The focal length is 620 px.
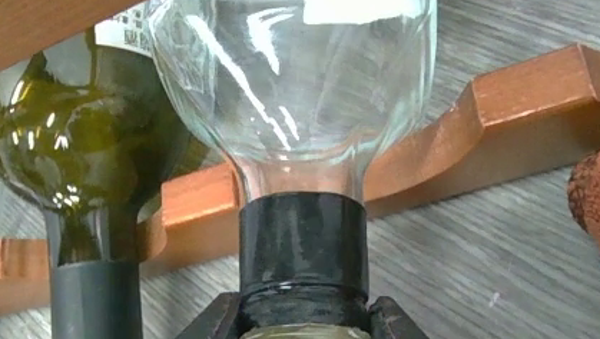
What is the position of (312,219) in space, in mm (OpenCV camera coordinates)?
(3, 11, 129)

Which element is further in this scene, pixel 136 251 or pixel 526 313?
pixel 136 251

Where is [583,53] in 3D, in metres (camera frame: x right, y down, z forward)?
(0.066, -0.027, 0.145)

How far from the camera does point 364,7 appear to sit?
5.43 inches

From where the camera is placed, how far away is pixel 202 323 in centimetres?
11.9

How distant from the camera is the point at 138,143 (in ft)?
0.672

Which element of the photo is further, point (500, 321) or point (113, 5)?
point (500, 321)

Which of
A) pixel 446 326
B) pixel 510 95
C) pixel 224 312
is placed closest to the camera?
pixel 224 312

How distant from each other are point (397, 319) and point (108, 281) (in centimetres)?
10.6

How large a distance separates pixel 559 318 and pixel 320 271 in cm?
7.8

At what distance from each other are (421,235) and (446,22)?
0.076 m

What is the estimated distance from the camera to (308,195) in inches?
5.17

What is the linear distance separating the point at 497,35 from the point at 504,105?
6.2 cm

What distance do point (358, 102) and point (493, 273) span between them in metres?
0.072

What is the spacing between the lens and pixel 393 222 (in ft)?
0.642

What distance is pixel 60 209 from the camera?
0.200 m

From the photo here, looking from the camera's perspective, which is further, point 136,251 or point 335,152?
point 136,251

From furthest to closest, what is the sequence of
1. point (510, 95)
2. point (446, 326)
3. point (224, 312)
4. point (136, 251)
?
point (136, 251), point (446, 326), point (510, 95), point (224, 312)

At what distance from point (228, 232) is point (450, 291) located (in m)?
0.071

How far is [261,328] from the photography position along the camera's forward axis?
0.123 metres

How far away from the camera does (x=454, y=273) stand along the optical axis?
0.590 feet

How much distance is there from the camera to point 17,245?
21.8 cm

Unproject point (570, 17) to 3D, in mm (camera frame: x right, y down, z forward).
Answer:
(84, -46, 194)
